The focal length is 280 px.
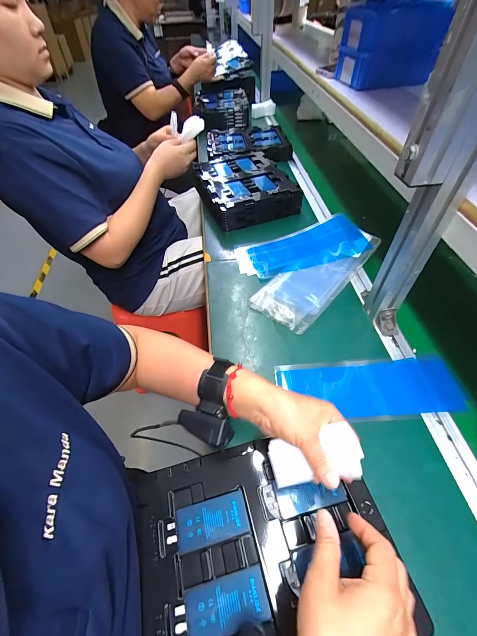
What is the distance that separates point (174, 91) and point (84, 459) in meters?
1.317

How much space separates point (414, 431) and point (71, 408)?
1.375ft

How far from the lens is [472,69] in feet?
0.820

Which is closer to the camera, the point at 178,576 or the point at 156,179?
the point at 178,576

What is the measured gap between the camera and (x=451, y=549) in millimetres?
312

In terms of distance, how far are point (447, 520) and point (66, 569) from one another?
1.270 feet

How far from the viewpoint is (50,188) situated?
52.0 centimetres

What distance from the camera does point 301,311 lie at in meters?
0.527

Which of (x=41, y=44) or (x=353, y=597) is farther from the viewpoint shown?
(x=41, y=44)

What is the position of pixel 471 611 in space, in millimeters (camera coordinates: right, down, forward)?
(232, 292, 283)

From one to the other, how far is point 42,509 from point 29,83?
71.0 centimetres

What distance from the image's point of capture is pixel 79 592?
198mm

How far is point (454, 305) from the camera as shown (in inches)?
25.44

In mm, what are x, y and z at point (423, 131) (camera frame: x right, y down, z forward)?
(193, -195, 297)

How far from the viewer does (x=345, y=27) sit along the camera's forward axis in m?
0.630

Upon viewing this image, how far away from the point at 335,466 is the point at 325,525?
5.4 centimetres

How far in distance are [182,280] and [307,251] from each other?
34.5 cm

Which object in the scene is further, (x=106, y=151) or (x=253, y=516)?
(x=106, y=151)

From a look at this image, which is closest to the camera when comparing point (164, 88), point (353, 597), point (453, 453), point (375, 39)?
point (353, 597)

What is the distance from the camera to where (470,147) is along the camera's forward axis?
300 mm

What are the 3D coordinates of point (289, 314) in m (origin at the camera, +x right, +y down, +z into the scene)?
(0.091, -0.007, 0.507)

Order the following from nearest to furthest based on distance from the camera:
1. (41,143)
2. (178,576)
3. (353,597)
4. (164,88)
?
(353,597) < (178,576) < (41,143) < (164,88)

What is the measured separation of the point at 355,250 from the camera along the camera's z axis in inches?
24.10
